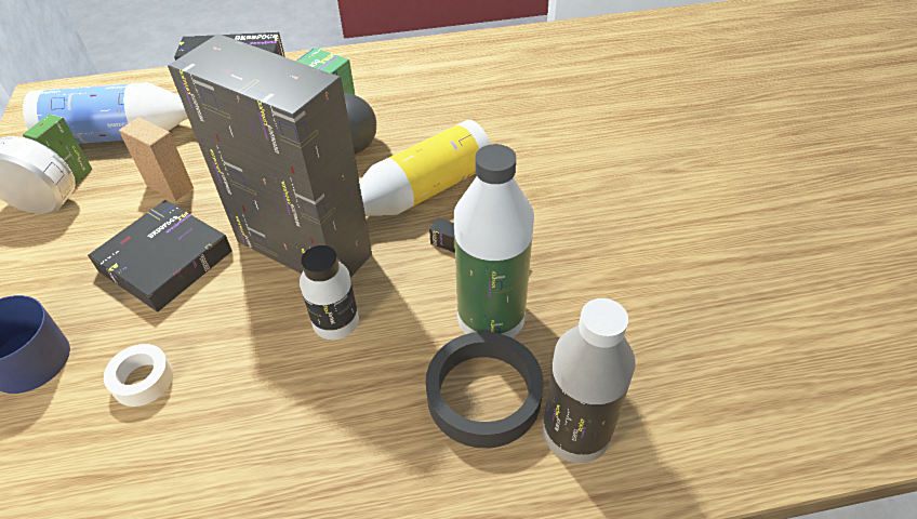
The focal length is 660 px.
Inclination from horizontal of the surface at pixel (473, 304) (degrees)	90
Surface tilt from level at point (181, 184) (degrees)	90
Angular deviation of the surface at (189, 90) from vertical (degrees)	0
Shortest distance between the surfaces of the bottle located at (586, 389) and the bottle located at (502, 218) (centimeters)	7.5
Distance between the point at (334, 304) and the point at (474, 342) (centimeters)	12.5
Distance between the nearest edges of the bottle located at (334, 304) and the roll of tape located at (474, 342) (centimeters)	8.9
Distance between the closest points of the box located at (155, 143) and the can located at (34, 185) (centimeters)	6.2
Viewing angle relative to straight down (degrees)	41
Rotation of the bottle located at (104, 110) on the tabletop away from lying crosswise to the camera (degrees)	6
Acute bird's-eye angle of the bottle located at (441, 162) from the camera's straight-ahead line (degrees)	54
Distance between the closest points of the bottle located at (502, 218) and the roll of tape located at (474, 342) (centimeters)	0.4
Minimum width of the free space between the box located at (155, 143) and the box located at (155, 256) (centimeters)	2.3
